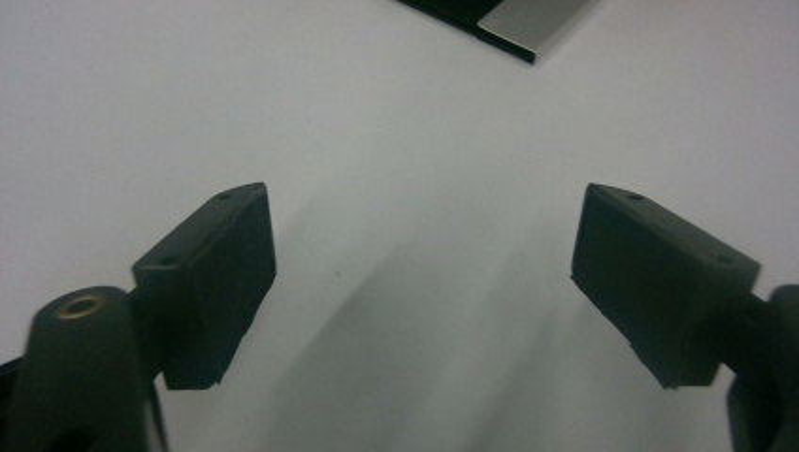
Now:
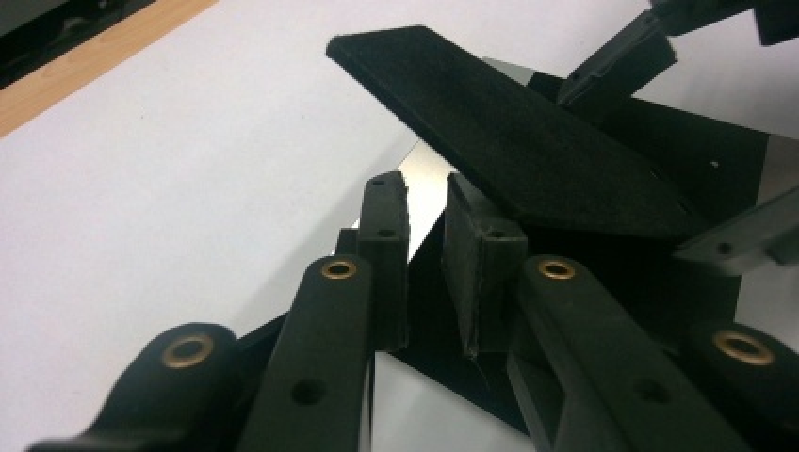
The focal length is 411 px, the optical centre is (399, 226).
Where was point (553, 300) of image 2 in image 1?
on the gripper
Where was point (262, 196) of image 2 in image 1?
out of view
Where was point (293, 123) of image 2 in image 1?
out of view
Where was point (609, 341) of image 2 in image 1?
on the gripper
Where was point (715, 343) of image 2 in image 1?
on the gripper
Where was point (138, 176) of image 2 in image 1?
out of view
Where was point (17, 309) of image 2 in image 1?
out of view
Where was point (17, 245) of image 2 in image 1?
out of view
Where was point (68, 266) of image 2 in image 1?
out of view
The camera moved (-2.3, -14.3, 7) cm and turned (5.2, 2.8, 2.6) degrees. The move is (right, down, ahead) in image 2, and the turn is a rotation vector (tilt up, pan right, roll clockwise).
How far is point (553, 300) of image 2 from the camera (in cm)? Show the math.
Same point in image 1: it moves with the camera, so can't triangulate
Estimated depth ≈ 6.8 cm
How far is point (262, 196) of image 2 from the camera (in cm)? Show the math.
Same point in image 1: out of view, so can't triangulate
Estimated depth ≈ 18.4 cm
